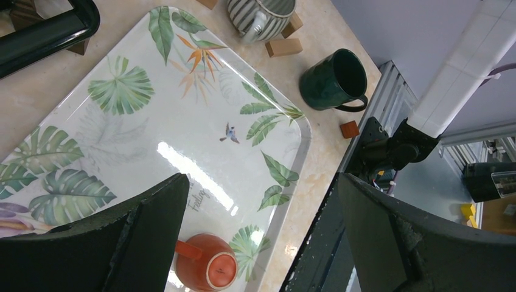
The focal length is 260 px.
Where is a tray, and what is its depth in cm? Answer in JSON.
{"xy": [173, 109], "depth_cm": 33.8}
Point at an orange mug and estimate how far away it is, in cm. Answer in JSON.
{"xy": [207, 266], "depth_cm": 26.8}
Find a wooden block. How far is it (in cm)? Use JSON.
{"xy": [280, 47], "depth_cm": 46.0}
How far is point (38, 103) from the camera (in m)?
0.266
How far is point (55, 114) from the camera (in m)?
0.259
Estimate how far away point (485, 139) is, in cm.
71.1
